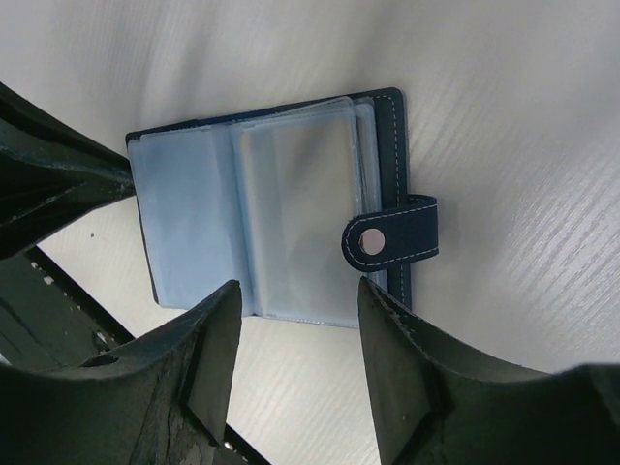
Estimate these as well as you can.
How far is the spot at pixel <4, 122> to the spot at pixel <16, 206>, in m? 0.038 meters
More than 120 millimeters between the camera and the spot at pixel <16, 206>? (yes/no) yes
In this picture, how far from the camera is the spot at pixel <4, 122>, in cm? 14.6 centimeters
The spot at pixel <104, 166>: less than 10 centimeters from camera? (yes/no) no
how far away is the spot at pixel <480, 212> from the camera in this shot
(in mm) 146 millimeters
